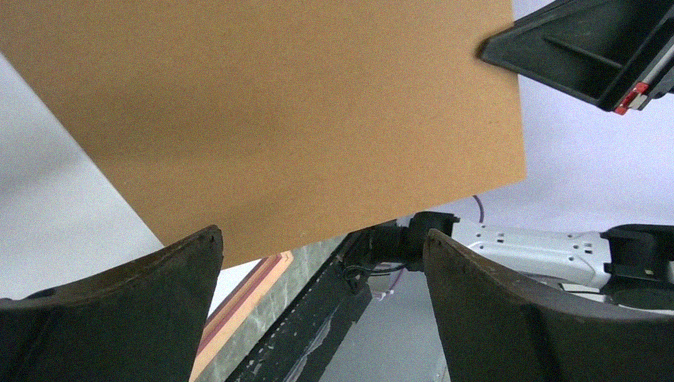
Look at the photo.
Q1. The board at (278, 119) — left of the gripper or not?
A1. Yep.

